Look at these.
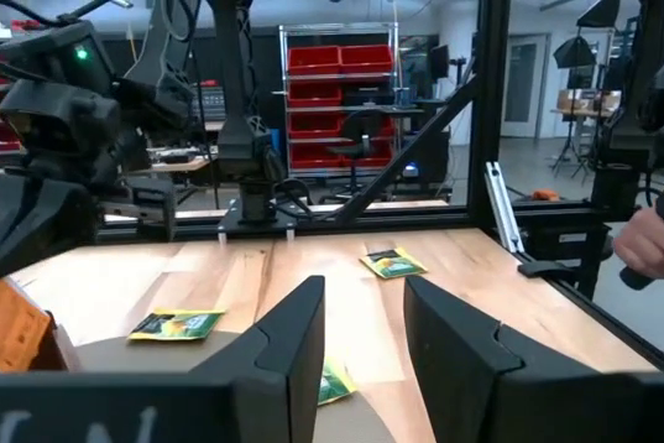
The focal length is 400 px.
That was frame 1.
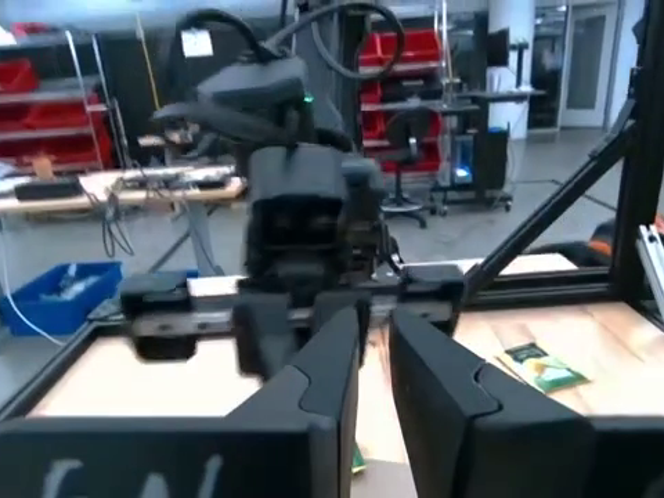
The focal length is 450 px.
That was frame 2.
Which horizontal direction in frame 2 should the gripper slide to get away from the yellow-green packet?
Left.
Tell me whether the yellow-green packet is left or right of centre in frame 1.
Left.
